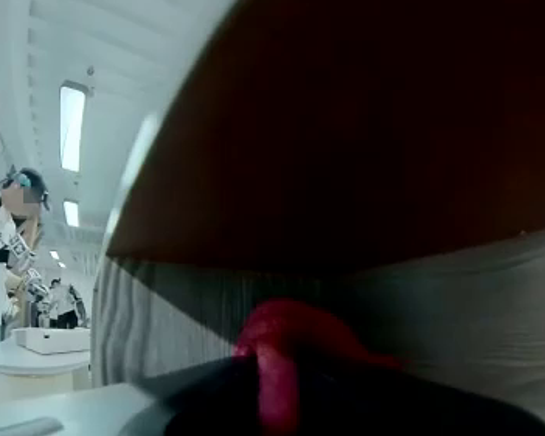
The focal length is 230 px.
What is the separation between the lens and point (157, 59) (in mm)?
1539

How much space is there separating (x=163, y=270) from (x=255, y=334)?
0.163ft

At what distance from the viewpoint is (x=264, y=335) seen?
0.097 meters

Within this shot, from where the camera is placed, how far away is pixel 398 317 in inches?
4.60

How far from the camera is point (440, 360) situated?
0.092 m

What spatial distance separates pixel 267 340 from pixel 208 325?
0.090 feet

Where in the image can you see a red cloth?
[277, 393]

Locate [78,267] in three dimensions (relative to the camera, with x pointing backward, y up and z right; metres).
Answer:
(-3.463, -0.820, -3.465)

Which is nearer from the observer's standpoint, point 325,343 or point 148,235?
point 148,235

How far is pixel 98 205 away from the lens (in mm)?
3418

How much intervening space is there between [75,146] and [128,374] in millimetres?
2453

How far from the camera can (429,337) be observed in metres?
0.101

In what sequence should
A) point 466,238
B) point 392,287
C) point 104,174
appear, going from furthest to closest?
point 104,174 > point 392,287 > point 466,238

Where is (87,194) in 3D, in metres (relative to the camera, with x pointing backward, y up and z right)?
(-3.089, 0.398, -2.814)

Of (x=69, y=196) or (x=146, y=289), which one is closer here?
(x=146, y=289)

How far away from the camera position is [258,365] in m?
0.092

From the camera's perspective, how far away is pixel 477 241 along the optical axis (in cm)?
9.4

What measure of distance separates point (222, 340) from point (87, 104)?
2266 millimetres
